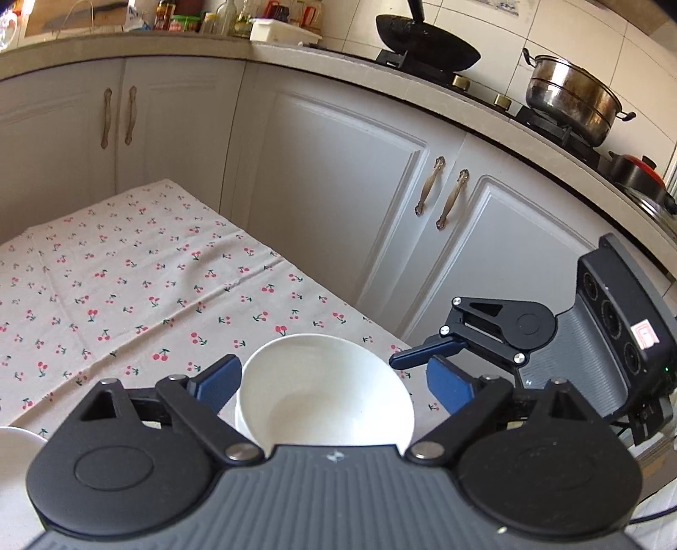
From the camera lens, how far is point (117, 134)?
20.97 inches

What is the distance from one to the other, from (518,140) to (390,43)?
48.9cm

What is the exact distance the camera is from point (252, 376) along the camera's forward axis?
0.196 metres

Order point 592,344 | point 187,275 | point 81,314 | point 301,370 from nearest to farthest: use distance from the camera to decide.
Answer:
point 592,344
point 301,370
point 81,314
point 187,275

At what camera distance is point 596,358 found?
135 mm

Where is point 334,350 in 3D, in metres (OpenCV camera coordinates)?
(-0.001, 0.048, 0.226)

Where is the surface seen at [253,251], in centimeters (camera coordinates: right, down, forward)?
(-11.1, -4.5, 41.6)

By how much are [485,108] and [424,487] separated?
595 millimetres

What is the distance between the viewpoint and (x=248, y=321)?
1.058 ft

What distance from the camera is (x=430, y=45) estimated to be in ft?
1.916

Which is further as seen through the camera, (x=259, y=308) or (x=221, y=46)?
(x=221, y=46)

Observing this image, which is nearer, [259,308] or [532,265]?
[259,308]

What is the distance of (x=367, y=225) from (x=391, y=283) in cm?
15.6

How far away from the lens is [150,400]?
0.081 metres

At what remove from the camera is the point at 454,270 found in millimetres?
671

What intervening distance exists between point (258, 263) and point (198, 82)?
59.7 centimetres

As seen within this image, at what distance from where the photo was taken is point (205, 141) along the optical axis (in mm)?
780

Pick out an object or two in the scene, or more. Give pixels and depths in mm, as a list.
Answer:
- white bowl [326, 394]: 228 mm
